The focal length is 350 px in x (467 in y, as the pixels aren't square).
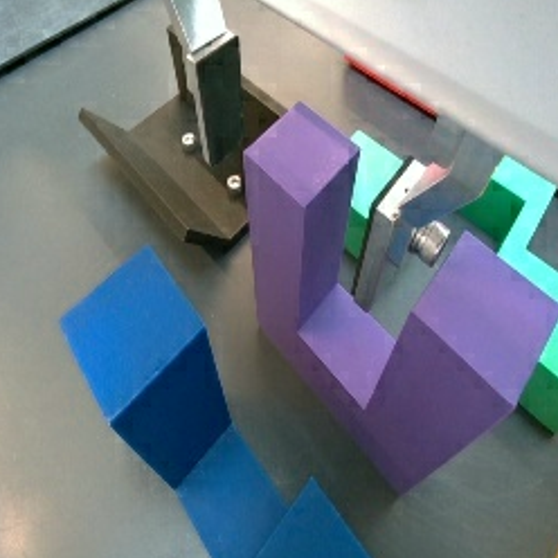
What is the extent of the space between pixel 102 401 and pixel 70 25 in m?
0.370

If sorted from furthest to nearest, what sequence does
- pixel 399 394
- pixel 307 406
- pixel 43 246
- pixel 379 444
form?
pixel 43 246, pixel 307 406, pixel 379 444, pixel 399 394

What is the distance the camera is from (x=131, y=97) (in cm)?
30.2

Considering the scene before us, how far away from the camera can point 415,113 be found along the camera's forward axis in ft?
0.946

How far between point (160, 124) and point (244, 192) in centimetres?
9.0

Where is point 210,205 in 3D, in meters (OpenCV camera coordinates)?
(-0.047, -0.038, 0.240)

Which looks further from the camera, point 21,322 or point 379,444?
point 21,322

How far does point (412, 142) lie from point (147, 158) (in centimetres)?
20.1

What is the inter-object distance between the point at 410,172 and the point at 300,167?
0.036 m

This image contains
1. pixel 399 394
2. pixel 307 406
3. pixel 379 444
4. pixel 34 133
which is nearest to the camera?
pixel 399 394

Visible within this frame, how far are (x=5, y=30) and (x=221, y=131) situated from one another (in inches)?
11.34

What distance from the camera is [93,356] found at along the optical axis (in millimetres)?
91

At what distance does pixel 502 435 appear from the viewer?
181 mm

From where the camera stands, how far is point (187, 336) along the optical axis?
0.309 ft

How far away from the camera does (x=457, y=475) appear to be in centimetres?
17.3

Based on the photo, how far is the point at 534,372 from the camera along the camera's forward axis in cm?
17.0

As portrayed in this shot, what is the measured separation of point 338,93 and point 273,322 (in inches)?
7.31

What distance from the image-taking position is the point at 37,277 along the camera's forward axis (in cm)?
22.4

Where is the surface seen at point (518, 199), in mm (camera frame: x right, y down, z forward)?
(142, -36, 210)

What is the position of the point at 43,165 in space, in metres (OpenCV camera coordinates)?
(-0.184, -0.067, 0.268)

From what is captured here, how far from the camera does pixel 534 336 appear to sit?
0.094 metres

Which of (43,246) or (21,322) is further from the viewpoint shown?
(43,246)

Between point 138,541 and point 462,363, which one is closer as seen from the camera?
point 462,363
